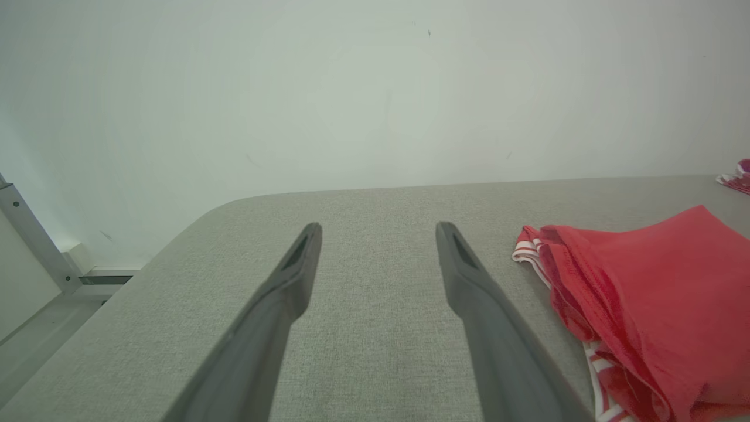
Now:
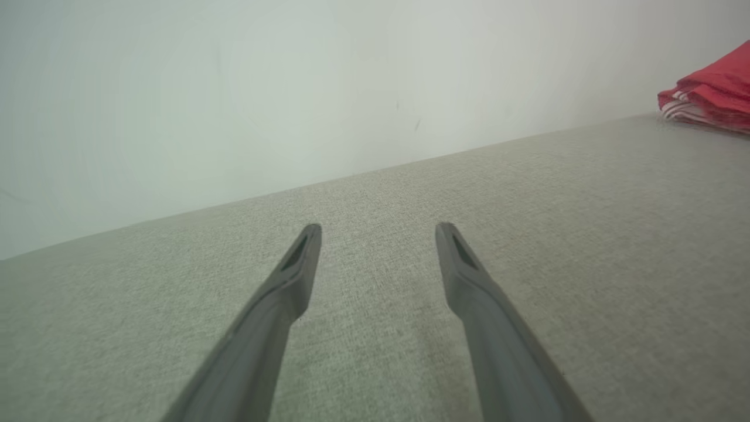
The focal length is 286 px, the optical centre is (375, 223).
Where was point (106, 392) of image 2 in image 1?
[368, 247]
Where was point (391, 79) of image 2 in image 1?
[497, 123]
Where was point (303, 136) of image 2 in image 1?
[426, 153]
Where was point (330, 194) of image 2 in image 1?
[449, 193]
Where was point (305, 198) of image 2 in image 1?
[435, 193]
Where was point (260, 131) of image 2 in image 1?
[399, 147]
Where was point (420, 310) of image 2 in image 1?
[496, 245]
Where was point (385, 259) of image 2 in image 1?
[482, 226]
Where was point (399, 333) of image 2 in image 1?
[486, 250]
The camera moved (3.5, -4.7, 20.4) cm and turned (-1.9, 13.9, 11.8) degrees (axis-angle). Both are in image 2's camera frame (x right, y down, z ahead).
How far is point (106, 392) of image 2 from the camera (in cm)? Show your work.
Same point in image 1: (368, 247)
Lens distortion: too large to triangulate
Estimated depth ~ 11.6 cm
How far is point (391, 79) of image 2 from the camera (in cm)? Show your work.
Same point in image 1: (497, 123)
Lens distortion: small
With the camera's turn undone = (497, 123) rotated by (1.9, -13.9, -11.8) degrees = (401, 104)
Parallax in y = 104 - 79 = 25 px
Pixels from centre = 104 - 223 = -119 px
Depth = (focal length * move down - pixels from centre * move ahead) / parallax = (286 * (-4.7) - (-119) * 20.4) / 25 = (-1344.2 - (-2427.6)) / 25 = 1083.4 / 25 = 43.3 cm
